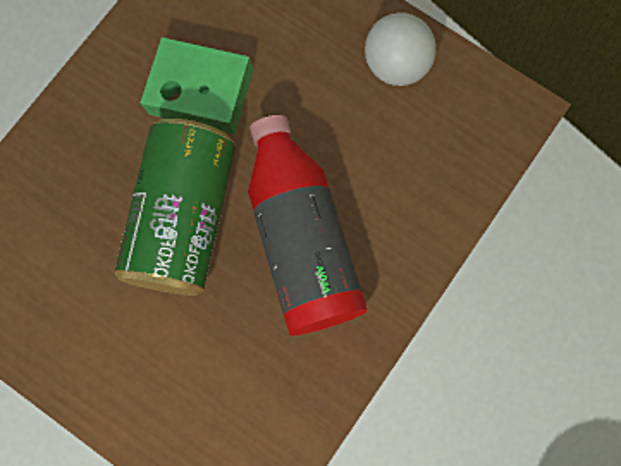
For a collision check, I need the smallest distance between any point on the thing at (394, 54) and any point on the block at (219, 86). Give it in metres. ~0.09 m.
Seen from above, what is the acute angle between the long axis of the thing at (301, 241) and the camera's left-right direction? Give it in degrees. ~73 deg.
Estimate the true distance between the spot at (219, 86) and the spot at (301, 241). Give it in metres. ~0.15 m.
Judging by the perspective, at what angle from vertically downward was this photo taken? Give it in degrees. ~13 deg.
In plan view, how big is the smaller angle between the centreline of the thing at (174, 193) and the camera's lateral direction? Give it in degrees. ~79 deg.
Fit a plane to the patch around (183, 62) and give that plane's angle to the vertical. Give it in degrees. ~90 deg.
